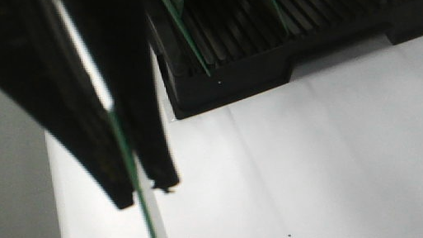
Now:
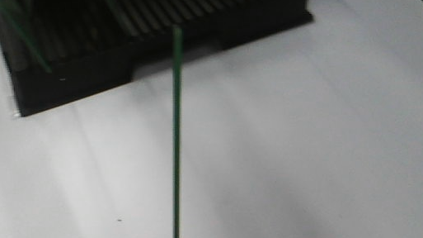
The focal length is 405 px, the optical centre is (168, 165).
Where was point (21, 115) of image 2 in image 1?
[177, 118]
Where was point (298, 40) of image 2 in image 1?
out of view
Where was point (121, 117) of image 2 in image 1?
[279, 121]
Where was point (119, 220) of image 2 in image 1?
[289, 235]
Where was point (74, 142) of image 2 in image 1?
[231, 147]
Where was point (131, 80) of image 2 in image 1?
[289, 80]
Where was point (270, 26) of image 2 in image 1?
out of view
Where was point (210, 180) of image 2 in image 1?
[390, 193]
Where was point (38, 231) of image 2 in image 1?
out of view
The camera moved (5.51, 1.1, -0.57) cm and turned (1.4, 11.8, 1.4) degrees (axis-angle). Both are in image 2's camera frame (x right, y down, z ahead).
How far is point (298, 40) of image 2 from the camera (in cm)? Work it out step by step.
Match in image 1: out of view, so can't triangulate
Depth by eye ≈ 36.3 cm
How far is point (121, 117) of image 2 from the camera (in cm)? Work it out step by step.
Match in image 1: (279, 121)
Lens distortion: small
With the camera's turn undone = (279, 121) rotated by (-1.4, -11.8, -1.4) degrees = (192, 131)
Shift in x = 192 − 121 = 71 px
Pixels from centre = 192 − 168 = 24 px
Depth = (focal length × move right − pixels from centre × move ahead) / shift = (405 × 5.51 − 24 × (-0.57)) / 71 = (2231.55 − (-13.68)) / 71 = 2245.23 / 71 = 31.6 cm
